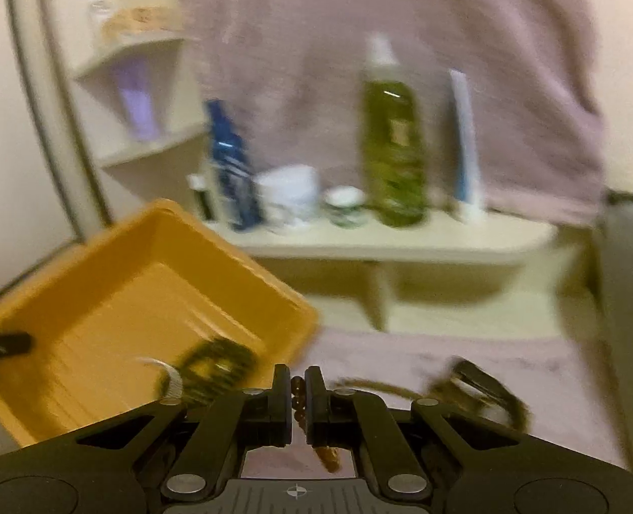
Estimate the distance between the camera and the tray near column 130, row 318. 33.9 centimeters
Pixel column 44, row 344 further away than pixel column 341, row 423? yep
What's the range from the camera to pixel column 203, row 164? 47.5 centimeters
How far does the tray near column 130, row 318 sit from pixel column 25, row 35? 55.7 centimeters
